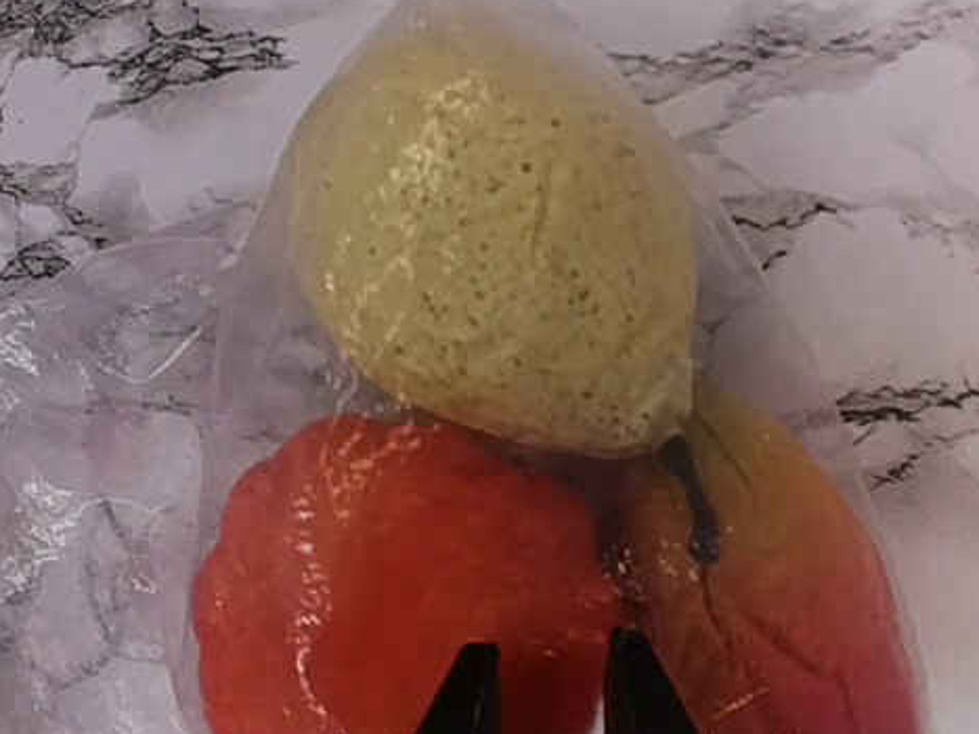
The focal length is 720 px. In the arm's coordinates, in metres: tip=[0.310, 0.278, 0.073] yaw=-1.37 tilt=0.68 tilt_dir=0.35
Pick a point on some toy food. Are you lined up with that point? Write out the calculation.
Toy food: at (489, 256)
Going straight down, the gripper lands at: (557, 650)
Gap right in the image ≈ -0.009 m
Gap up in the image ≈ 0.061 m
Image right, in the arm's axes = (cos(yaw), sin(yaw)) = (cos(-1.37), sin(-1.37)) = (0.199, -0.980)
Image up, in the arm's axes = (-sin(yaw), cos(yaw)) = (0.980, 0.199)
Move = gap right × image right + gap up × image up = -0.009 × (0.199, -0.980) + 0.061 × (0.980, 0.199) = (0.058, 0.021) m
Goal = tip + move = (0.310, 0.278) + (0.058, 0.021) = (0.368, 0.299) m
Length of the move = √(0.058² + 0.021²) = 0.062 m
Lined up (within 0.02 m)? 0.062 ≥ 0.02, so no
